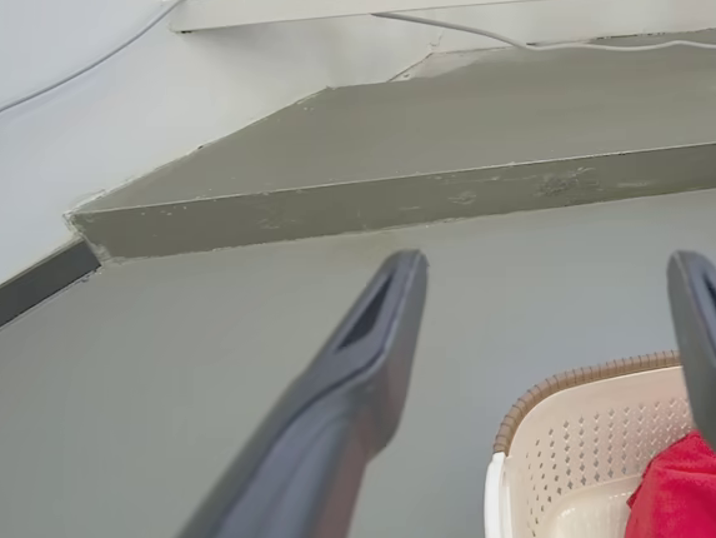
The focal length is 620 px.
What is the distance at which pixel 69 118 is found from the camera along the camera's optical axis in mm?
762

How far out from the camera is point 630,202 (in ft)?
2.432

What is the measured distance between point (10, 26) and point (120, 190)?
0.217 metres

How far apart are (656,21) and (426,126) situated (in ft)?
1.539

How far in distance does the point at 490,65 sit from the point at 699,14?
0.379m

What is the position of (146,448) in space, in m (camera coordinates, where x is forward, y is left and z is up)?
(0.655, 0.194, -0.169)

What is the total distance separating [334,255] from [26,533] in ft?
1.290

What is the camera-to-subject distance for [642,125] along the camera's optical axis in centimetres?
73.7

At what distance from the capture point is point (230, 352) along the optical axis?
719 mm

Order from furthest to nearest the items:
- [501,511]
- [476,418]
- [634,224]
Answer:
[634,224] > [476,418] > [501,511]

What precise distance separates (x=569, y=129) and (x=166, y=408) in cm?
56.6

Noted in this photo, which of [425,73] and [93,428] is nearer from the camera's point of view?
[93,428]

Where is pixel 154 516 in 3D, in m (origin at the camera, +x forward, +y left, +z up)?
(0.601, 0.172, -0.215)

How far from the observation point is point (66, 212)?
2.675 feet

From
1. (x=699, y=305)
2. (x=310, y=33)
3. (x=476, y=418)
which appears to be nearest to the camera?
(x=699, y=305)

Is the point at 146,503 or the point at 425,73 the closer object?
the point at 146,503

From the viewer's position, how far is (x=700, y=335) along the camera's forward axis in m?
0.081

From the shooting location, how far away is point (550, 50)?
3.070 ft

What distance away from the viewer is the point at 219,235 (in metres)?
0.831

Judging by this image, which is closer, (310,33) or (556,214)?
(556,214)

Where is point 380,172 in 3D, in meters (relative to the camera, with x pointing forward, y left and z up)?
(0.770, -0.028, 0.120)

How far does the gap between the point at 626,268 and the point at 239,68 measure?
0.565 metres

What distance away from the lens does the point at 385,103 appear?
0.897 metres
